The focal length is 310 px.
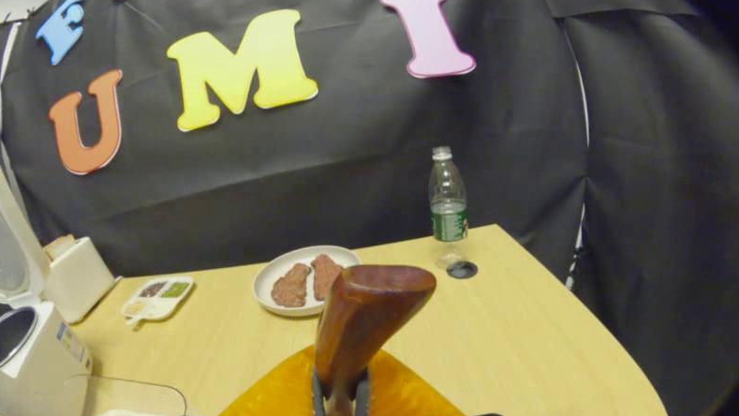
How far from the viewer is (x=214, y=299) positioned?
1.620ft

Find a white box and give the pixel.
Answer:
(76, 274)

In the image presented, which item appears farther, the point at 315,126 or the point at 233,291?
the point at 315,126

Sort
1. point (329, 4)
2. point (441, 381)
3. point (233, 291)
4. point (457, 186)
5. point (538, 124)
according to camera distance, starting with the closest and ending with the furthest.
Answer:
point (441, 381), point (457, 186), point (233, 291), point (329, 4), point (538, 124)

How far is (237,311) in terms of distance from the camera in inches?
17.77

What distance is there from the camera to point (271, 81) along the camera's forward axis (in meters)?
0.62

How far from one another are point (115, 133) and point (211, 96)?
302mm

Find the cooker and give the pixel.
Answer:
(20,358)

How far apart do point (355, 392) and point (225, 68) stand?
2.495 ft

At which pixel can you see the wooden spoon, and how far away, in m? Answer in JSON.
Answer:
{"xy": [371, 306], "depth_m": 0.075}

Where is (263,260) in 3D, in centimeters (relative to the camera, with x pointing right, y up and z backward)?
(-26.3, -14.6, -70.9)

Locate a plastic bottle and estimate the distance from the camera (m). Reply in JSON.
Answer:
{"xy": [448, 199], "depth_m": 0.456}

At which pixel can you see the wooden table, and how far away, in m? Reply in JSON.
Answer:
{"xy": [530, 353], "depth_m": 0.282}

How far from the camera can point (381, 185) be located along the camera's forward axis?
0.70 m

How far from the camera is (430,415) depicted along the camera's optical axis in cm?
7.3

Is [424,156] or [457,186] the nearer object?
[457,186]

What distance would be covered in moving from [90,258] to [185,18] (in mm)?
752

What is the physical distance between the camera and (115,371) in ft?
0.92

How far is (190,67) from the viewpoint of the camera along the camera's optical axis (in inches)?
22.68

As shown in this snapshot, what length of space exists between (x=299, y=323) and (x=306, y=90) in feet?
1.81

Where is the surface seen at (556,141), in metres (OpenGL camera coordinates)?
(0.529, 0.219, -0.709)

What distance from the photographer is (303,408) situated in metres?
0.08
